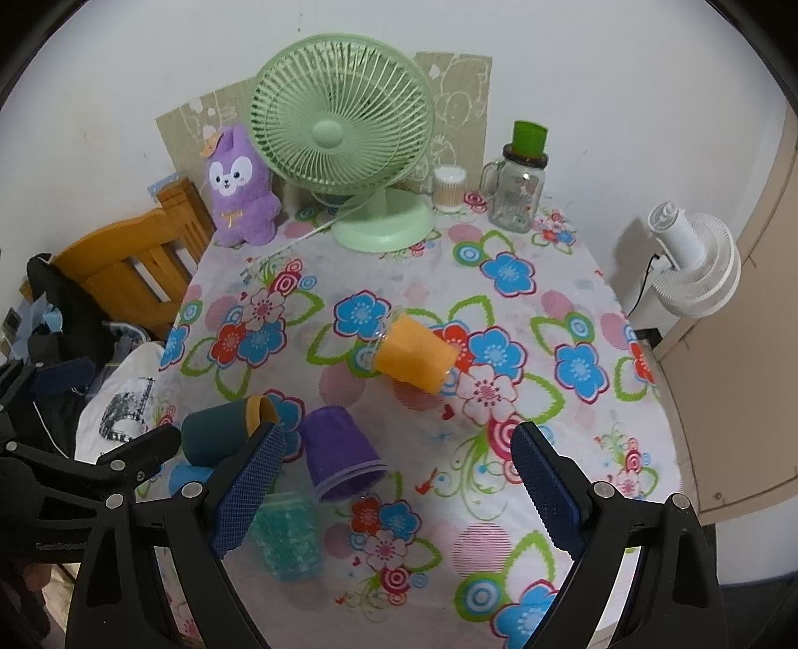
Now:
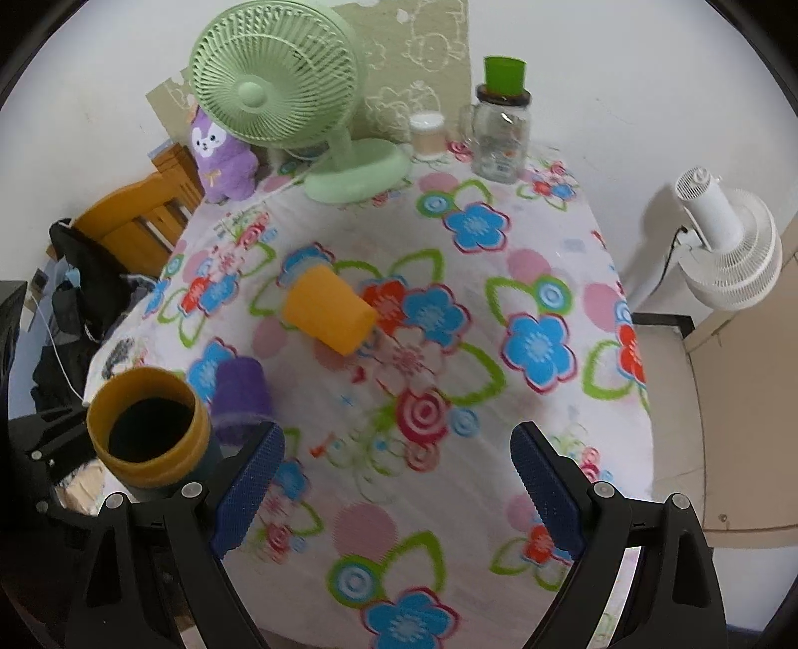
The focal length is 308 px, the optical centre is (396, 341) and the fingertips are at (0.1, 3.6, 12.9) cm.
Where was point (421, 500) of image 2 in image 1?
[524, 507]
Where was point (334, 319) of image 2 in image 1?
[428, 362]
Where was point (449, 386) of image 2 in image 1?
[524, 410]
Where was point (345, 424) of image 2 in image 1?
[445, 457]
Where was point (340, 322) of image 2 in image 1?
[432, 364]
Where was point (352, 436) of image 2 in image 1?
[454, 466]
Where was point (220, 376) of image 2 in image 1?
[311, 429]
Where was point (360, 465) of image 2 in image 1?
[466, 491]
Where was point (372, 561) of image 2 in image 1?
[493, 572]
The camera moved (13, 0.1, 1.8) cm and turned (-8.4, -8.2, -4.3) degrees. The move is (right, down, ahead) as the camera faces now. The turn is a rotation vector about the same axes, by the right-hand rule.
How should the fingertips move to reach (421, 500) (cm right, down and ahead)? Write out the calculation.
Match in image 1: (524, 507)
Lens distortion: too large to triangulate
Estimated depth ≈ 23.6 cm
Right of the camera ≈ 2.1 cm
Down from the camera ≈ 13.5 cm
Offset = (right, down, depth) − fingertips = (2.1, 13.5, 23.6) − (0.1, 3.6, 12.9) = (2.0, 9.9, 10.7) cm
Between the fingers? no
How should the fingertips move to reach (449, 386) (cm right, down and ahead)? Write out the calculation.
Match in image 1: (524, 410)
Lens distortion: too large to triangulate
Estimated depth ≈ 27.6 cm
Right of the camera = (x − centre x) × depth ÷ focal length = (449 − 396) × 27.6 ÷ 308 = 4.7 cm
Down from the camera = (y − centre y) × depth ÷ focal length = (386 − 341) × 27.6 ÷ 308 = 4.0 cm
Offset = (right, down, depth) − fingertips = (4.7, 4.0, 27.6) − (0.1, 3.6, 12.9) = (4.6, 0.4, 14.7) cm
Between the fingers? no
